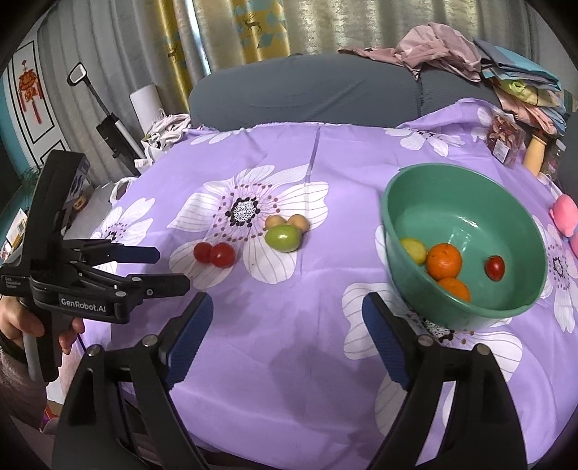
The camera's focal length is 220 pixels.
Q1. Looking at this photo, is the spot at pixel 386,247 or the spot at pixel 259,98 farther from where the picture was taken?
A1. the spot at pixel 259,98

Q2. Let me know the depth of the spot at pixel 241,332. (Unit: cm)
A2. 19.9 cm

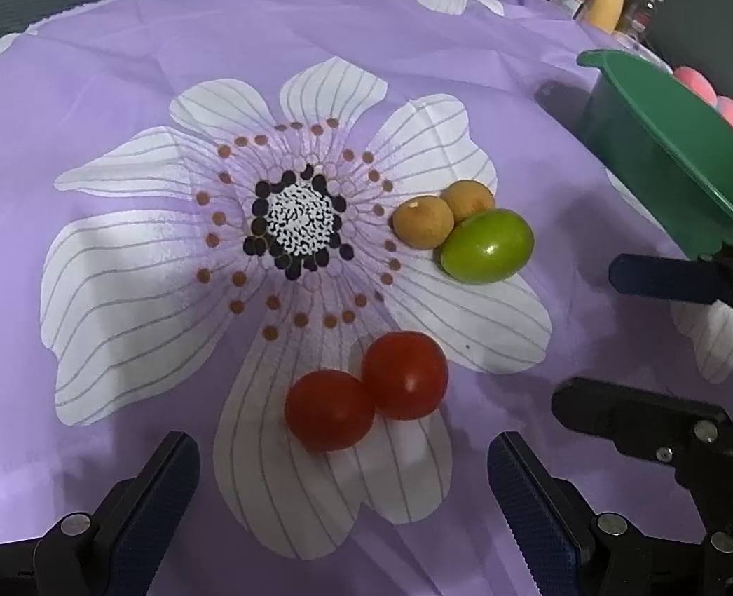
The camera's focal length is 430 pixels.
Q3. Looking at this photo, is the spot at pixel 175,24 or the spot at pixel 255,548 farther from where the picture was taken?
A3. the spot at pixel 175,24

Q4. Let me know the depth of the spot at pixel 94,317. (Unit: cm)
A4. 12.3 cm

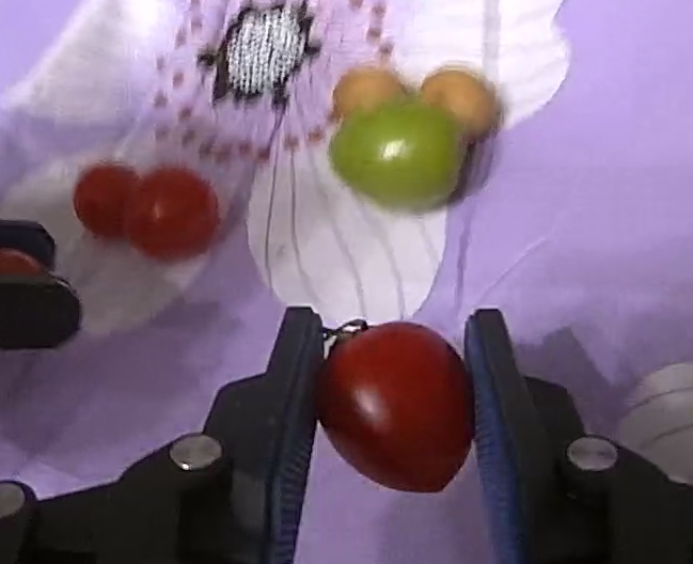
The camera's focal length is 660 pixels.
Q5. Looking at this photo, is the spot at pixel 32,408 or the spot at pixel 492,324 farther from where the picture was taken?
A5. the spot at pixel 32,408

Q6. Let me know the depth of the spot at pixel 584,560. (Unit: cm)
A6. 6.9 cm

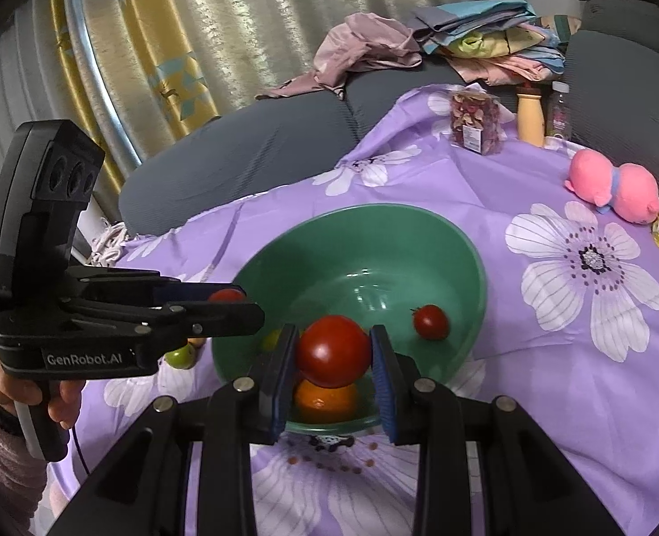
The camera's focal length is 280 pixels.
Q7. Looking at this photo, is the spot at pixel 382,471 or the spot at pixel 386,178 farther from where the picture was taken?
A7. the spot at pixel 386,178

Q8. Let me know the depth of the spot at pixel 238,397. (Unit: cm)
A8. 7.2 cm

